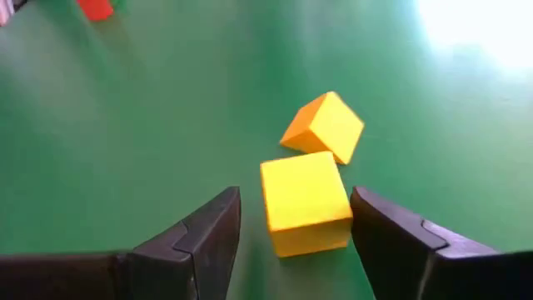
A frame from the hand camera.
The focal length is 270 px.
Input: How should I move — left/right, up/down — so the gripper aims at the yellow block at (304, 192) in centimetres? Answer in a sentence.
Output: Slide 0.2cm right and 0.5cm up.
